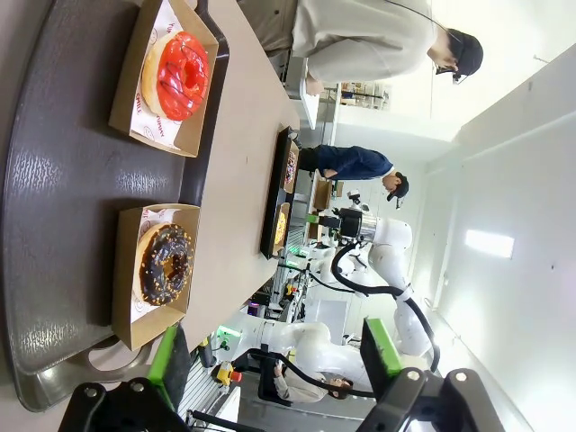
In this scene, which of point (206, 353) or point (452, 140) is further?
point (452, 140)

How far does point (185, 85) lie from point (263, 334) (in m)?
0.927

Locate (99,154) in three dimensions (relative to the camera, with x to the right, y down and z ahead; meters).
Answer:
(-0.161, -0.057, 0.244)

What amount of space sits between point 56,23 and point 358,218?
0.923 m

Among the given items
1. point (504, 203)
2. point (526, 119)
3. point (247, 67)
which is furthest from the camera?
point (504, 203)

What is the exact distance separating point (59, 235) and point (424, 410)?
26.1 cm

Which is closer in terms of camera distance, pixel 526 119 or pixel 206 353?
pixel 206 353

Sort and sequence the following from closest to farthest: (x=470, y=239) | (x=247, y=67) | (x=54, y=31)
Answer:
(x=54, y=31)
(x=247, y=67)
(x=470, y=239)

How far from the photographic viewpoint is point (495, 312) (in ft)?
8.045

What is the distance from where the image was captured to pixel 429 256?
4.322m

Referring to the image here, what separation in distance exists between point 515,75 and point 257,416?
16.450 ft

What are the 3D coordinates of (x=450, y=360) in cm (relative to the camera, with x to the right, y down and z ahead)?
(176.9, 152.2, 300.6)

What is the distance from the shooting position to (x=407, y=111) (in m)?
4.542

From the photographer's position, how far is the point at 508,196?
259.0cm

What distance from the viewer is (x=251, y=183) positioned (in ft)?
2.335

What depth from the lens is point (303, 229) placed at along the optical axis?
2.664 metres

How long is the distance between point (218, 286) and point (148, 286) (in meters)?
0.308

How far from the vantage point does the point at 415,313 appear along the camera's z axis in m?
0.918

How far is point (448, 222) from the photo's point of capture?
390.6 cm

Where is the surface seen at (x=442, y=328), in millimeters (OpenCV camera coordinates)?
(1824, 1281, 3399)

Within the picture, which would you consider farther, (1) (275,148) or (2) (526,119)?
(2) (526,119)

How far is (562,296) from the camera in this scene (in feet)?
5.343

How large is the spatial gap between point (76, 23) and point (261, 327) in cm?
103.9
